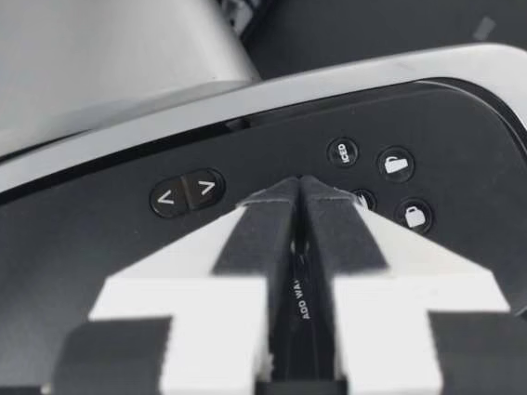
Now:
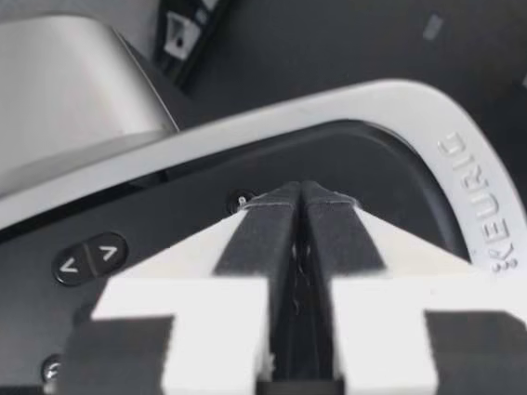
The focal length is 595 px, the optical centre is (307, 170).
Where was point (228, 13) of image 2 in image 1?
out of view
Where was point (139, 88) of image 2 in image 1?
[229, 39]
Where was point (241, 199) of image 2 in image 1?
[339, 147]
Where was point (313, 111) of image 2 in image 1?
[414, 67]
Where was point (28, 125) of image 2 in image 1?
[119, 64]
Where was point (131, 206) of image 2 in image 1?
[228, 146]
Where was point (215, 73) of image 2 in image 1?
[261, 58]
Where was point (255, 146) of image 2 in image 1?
[355, 96]
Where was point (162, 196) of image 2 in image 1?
[259, 138]
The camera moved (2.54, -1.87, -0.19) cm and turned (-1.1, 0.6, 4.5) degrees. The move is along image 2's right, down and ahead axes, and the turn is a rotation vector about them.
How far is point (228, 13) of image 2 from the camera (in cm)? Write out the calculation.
In image 1: out of view, so can't triangulate
Estimated depth: about 48.1 cm
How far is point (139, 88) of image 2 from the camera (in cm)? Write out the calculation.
In image 1: (229, 39)
Lens distortion: small
With the camera's turn undone = (229, 39) rotated by (1.1, -0.6, -4.5) degrees = (212, 34)
Parallax in x = 212 - 139 = 73 px
Pixels from centre = 212 - 307 = -95 px
Depth = (focal length * move right - pixels from centre * move ahead) / parallax = (595 * 2.54 - (-95) * (-0.19)) / 73 = (1511.3 - 18.05) / 73 = 1493.25 / 73 = 20.5 cm
